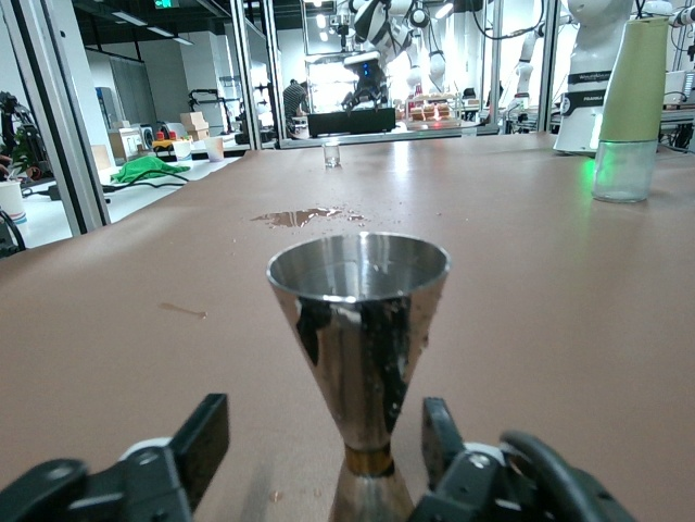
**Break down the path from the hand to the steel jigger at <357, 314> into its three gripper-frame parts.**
Right 0.5 inches, then up 2.3 inches, then back 2.7 inches.

